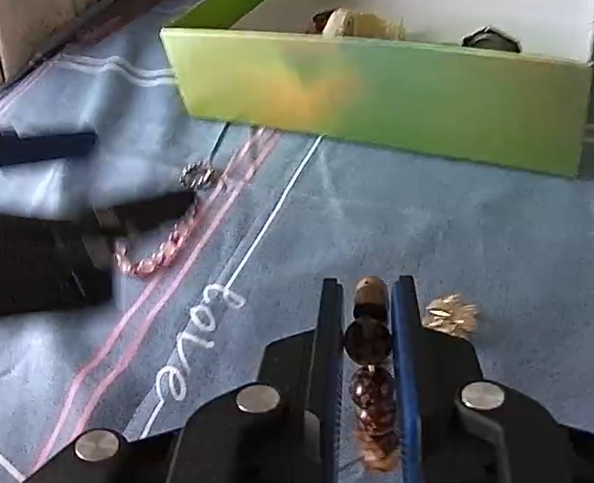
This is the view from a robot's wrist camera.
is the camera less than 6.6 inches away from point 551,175 no
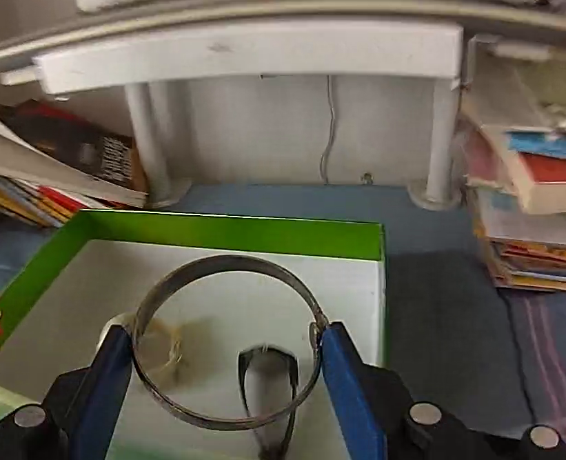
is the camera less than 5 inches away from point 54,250 no
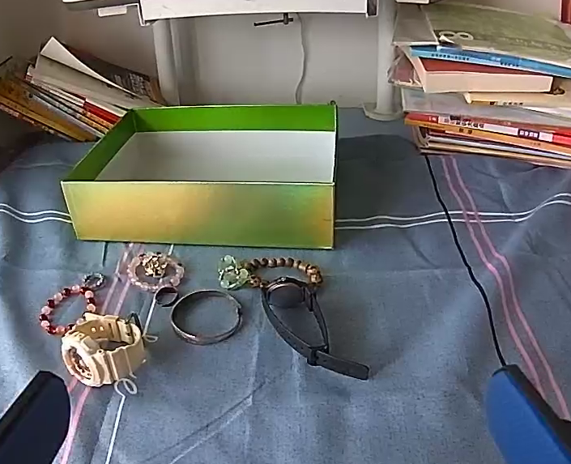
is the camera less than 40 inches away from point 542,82 yes
